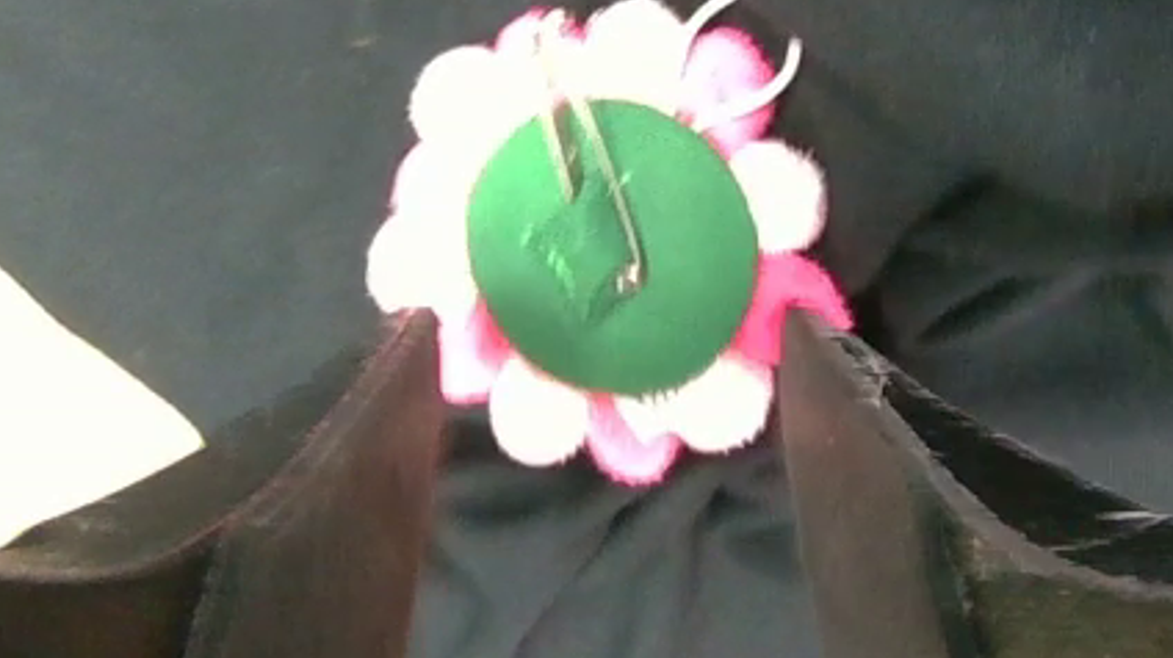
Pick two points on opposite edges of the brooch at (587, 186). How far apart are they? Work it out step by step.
Real span ≈ 6.8 cm
Edge pixels: (557, 13), (641, 484)
Span in pixels = √((641 − 557)² + (484 − 13)²) = 478 px
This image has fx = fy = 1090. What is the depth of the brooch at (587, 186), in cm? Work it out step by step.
Distance = focal length × real span / span in pixels = 1090 × 6.8 / 478 = 15.5 cm
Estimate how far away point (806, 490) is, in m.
0.14
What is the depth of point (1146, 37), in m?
0.11
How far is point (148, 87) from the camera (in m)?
0.18
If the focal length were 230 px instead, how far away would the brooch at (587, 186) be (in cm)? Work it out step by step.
Distance = focal length × real span / span in pixels = 230 × 6.8 / 478 = 3.3 cm
